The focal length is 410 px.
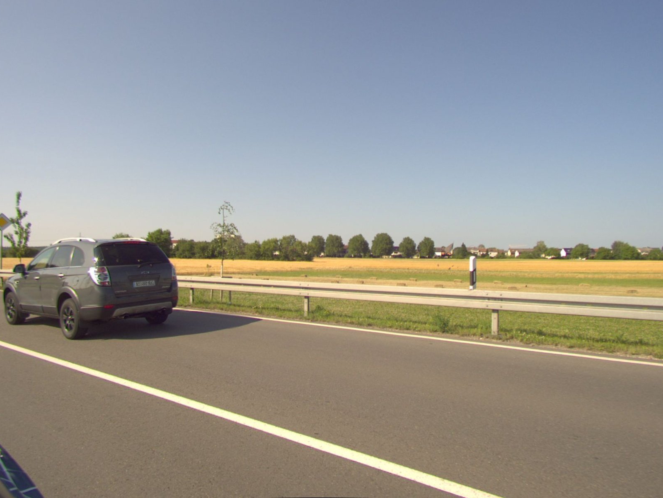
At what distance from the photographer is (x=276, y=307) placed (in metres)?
10.8

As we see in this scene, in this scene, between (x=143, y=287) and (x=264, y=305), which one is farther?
(x=264, y=305)

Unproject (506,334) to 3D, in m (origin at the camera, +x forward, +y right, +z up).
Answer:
(20.10, 8.43, -3.98)

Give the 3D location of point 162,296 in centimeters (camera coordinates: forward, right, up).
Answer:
(630, -261, -71)

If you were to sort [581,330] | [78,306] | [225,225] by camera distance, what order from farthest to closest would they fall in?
[581,330]
[225,225]
[78,306]

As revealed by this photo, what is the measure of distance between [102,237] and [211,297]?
216 cm

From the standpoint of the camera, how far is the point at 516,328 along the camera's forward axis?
21508 mm

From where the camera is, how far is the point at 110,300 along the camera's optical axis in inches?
240

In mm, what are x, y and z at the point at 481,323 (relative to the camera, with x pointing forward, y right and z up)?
(23126, 8318, -3986)

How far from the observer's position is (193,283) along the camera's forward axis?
6678 millimetres

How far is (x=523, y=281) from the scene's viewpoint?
61.2 meters

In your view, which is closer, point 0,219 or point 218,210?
point 218,210

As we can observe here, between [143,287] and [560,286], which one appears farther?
[560,286]

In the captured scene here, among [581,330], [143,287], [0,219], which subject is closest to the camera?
[143,287]

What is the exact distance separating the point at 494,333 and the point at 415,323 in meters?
3.99

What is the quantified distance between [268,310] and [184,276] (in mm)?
4172

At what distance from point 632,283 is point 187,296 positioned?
64.9 metres

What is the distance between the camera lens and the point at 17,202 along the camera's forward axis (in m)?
22.2

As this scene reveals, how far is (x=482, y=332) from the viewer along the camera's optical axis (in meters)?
20.5

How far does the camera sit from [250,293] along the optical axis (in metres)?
9.96

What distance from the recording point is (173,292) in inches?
254

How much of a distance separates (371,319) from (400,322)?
1722 mm

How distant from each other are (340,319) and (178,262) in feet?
55.3
